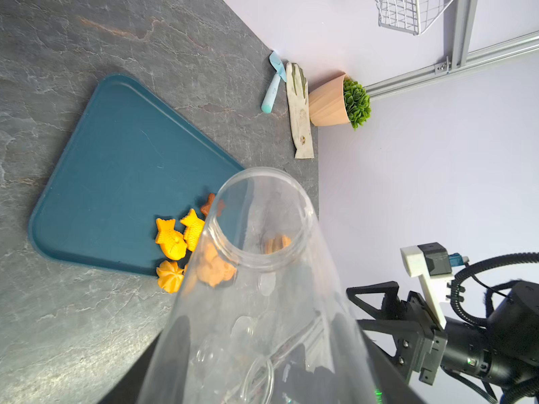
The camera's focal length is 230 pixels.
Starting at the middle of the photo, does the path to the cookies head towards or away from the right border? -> Away from
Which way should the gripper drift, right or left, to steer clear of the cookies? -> Right
